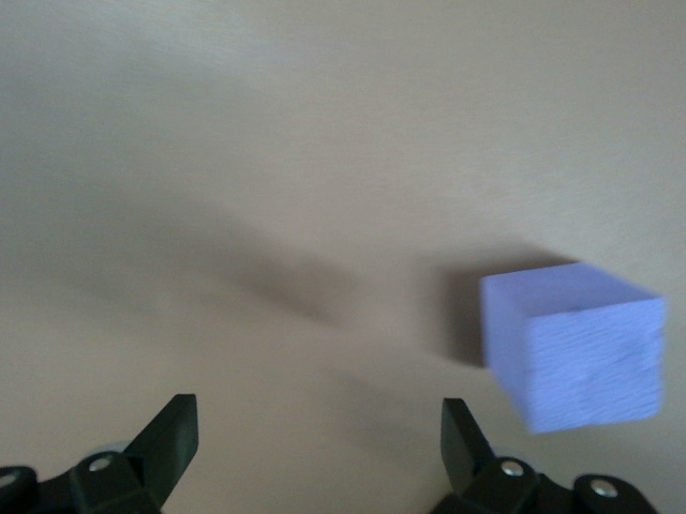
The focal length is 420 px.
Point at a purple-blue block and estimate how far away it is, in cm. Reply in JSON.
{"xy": [572, 332], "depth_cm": 17.6}
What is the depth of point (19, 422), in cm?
24.9
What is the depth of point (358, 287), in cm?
23.1
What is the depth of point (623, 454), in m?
0.261
